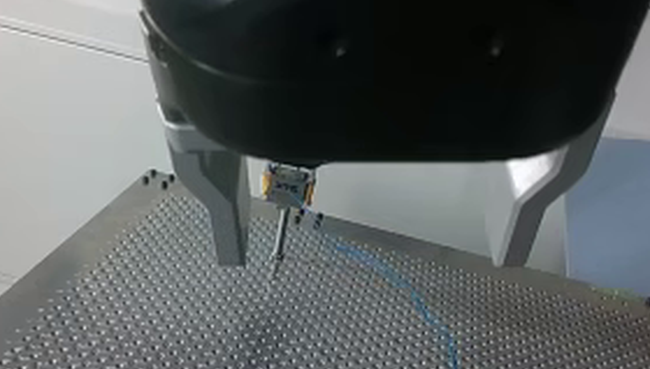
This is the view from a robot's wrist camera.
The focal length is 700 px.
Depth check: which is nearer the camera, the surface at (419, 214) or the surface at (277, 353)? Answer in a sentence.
Depth-wise, of the surface at (419, 214) and the surface at (277, 353), the nearer is the surface at (277, 353).
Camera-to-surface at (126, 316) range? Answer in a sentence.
The z-distance from the camera to the surface at (126, 316) is 764 mm.
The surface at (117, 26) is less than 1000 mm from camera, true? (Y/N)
N
